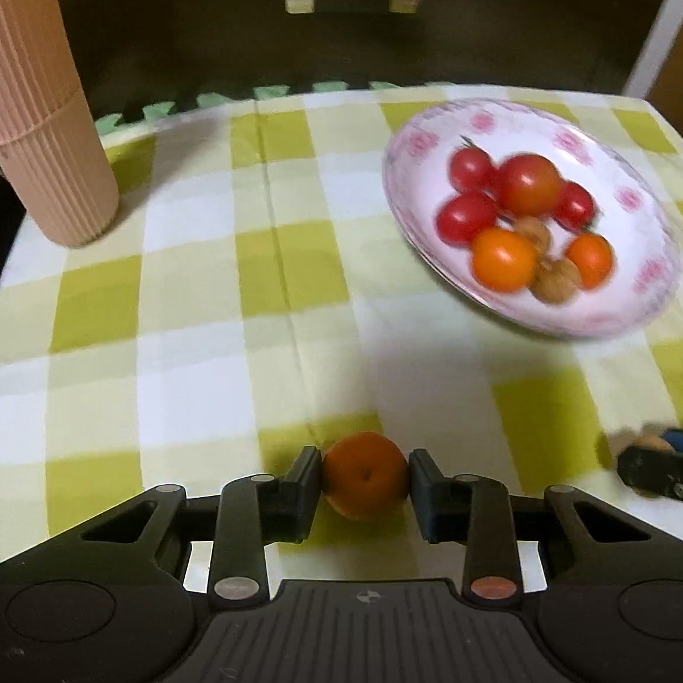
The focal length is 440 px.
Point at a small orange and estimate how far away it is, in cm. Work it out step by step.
Pixel: (365, 474)
Edges: (364, 432), (367, 520)
Span in pixels = √((367 - 364)² + (520 - 432)²) = 88 px
True span ≈ 3.1 cm
Distance = focal length · true span / span in pixels = 440 · 3.1 / 88 = 15.5 cm
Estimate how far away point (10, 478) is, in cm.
15.8
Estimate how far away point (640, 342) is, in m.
0.223
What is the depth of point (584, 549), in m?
0.067
